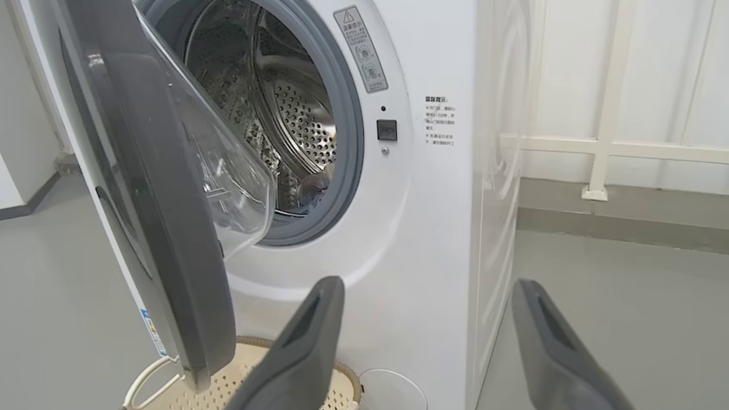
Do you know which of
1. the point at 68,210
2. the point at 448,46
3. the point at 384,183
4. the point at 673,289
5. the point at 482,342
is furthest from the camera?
the point at 68,210

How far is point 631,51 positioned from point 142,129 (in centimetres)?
116.7

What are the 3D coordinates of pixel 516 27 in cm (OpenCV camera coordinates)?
(18.4, -21.6, 50.5)

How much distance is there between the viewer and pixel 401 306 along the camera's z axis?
1.657ft

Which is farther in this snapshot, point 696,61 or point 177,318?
point 696,61

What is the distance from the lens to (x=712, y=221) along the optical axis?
968mm

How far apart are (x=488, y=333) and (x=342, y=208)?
0.31m

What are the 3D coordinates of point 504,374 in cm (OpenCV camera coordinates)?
(23.6, 28.5, 68.7)

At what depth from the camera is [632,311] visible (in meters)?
0.80

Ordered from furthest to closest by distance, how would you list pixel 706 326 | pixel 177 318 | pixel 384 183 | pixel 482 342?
pixel 706 326
pixel 482 342
pixel 384 183
pixel 177 318

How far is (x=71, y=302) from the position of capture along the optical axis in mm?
1034

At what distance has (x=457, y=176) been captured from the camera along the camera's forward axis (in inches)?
16.16

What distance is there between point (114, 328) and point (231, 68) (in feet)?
1.97

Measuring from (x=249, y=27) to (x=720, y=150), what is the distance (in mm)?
1122

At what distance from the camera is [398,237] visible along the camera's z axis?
18.47 inches

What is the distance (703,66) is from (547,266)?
24.38 inches

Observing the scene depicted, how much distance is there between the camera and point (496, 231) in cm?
56.5

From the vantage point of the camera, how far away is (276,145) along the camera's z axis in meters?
0.85

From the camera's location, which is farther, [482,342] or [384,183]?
[482,342]

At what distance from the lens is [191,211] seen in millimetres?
251

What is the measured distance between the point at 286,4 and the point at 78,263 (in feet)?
3.60

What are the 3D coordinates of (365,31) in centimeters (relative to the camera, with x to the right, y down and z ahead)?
(0.2, -16.3, 40.9)

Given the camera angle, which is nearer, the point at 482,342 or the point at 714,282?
the point at 482,342
